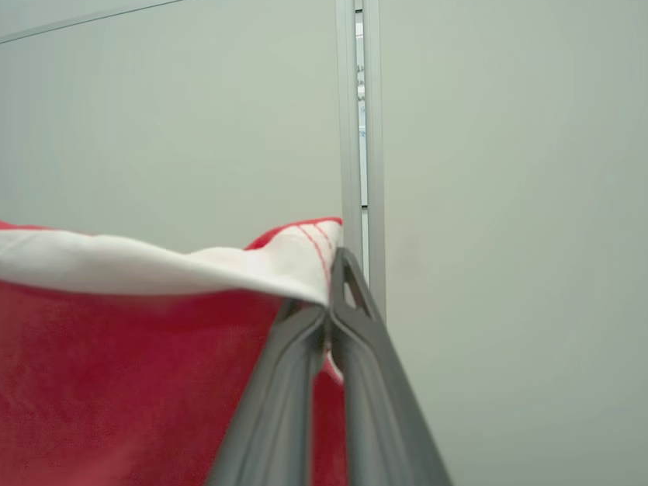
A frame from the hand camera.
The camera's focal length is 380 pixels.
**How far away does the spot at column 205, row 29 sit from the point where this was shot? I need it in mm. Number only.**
746

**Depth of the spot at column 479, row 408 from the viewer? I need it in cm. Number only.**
70.4

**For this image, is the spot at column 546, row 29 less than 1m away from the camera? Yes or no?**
yes

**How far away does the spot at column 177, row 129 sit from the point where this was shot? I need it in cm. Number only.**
78.4

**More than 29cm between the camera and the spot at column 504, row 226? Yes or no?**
yes

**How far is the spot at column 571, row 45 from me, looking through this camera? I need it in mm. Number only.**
638

